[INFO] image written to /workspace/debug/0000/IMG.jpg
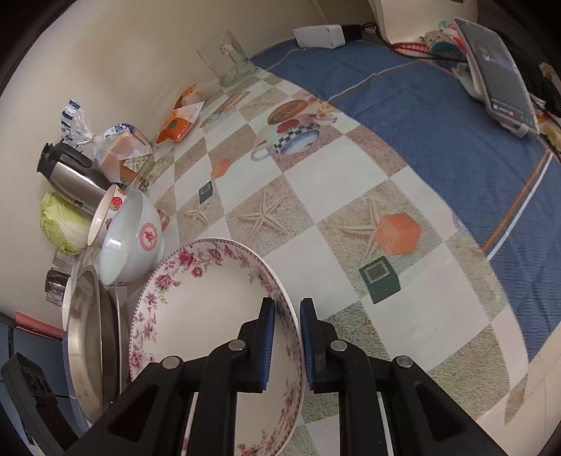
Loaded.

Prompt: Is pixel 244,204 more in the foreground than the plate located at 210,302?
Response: No

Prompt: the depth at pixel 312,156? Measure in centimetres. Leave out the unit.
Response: 18

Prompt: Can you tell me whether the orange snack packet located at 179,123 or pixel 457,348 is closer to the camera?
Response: pixel 457,348

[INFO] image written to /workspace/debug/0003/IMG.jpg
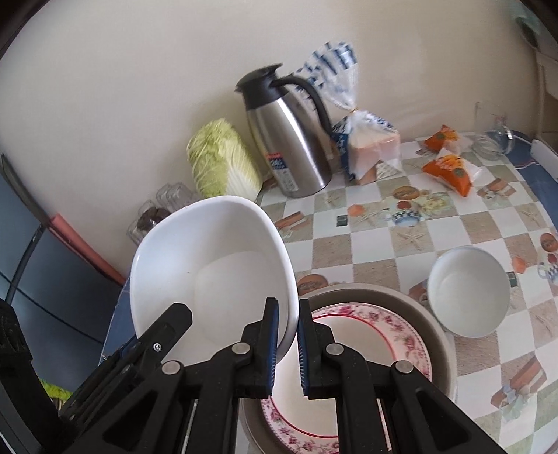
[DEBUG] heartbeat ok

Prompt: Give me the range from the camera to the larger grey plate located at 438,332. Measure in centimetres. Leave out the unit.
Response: 17

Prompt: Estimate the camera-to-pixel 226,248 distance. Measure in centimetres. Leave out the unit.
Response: 17

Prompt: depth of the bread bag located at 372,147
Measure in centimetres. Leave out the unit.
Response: 36

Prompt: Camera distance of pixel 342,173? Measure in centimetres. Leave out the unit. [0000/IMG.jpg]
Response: 16

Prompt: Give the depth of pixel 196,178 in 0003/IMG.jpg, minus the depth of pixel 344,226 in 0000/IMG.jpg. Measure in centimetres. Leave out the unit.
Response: 32

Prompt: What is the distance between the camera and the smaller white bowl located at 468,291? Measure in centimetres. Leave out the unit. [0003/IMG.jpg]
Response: 20

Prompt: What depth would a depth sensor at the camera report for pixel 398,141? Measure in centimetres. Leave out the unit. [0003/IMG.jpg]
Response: 36

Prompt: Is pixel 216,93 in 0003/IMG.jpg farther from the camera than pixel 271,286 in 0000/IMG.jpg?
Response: Yes

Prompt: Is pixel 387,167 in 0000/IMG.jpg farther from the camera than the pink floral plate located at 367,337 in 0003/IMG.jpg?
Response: No

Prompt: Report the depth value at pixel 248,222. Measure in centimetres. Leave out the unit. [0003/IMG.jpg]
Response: 14

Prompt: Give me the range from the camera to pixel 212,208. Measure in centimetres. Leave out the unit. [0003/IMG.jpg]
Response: 14

